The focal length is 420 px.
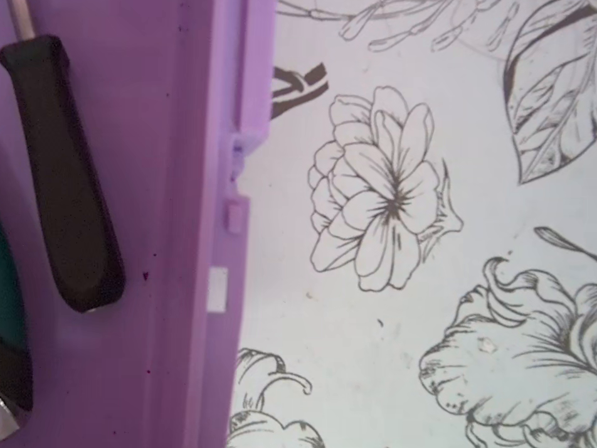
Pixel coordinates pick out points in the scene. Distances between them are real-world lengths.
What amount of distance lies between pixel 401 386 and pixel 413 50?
0.110 meters

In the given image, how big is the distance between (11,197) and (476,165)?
15.9cm

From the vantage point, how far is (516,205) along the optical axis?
0.178m

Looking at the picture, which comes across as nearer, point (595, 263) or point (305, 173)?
point (305, 173)

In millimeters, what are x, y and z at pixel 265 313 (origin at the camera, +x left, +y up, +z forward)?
(12, -29, 145)

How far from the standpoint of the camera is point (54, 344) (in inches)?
4.57

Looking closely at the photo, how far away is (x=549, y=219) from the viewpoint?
0.599ft

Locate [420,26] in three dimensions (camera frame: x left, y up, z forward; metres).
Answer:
(-0.039, 0.064, 0.169)

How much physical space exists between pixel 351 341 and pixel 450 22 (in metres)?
0.111

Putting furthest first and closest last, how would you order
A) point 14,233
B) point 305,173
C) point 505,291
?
point 505,291 → point 305,173 → point 14,233

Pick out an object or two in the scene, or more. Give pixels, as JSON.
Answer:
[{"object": "open purple toolbox", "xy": [172, 202]}]

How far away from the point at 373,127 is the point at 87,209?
0.102 m

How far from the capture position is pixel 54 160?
104 millimetres

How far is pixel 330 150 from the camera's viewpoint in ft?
0.510

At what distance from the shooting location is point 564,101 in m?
0.187

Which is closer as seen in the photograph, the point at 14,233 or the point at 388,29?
the point at 14,233

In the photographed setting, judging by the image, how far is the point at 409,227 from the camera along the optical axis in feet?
0.538

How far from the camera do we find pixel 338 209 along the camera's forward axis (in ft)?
0.510
